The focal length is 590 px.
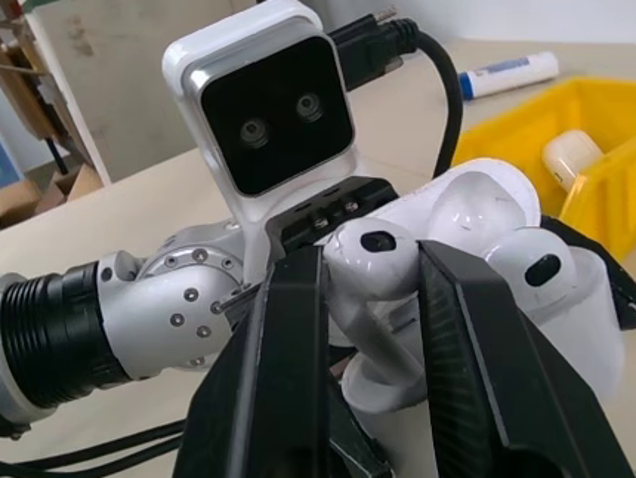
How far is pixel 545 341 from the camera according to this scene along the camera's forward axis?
0.225ft

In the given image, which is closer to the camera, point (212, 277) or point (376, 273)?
point (376, 273)

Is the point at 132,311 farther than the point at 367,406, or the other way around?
the point at 132,311

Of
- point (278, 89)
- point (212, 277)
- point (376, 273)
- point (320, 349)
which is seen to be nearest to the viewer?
point (320, 349)

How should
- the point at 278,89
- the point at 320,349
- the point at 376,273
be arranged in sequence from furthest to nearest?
1. the point at 278,89
2. the point at 376,273
3. the point at 320,349

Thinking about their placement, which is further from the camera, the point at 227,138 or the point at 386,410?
the point at 227,138

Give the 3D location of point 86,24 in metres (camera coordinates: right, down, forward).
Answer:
(-0.423, -0.392, 1.072)

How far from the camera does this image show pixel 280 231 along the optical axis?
18.0cm

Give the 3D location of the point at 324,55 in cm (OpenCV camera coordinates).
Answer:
(0.2, -5.4, 17.2)

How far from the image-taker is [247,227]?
19.9 cm

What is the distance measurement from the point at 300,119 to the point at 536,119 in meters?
0.327

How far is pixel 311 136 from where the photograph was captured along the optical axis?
0.182 meters

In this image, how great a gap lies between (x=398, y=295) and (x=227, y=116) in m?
0.092

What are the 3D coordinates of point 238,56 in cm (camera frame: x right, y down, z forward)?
(-2.3, -5.2, 16.6)

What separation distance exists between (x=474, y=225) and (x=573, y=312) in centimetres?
2.4

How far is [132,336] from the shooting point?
246 mm

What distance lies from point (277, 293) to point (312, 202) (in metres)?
0.112

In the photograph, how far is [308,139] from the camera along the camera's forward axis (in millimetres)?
182

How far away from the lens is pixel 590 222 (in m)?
0.330

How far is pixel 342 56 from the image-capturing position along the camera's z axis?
0.614 ft

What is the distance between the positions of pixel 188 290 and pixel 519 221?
159 millimetres

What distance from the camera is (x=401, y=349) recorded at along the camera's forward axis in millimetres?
104

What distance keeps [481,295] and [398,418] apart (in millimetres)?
39
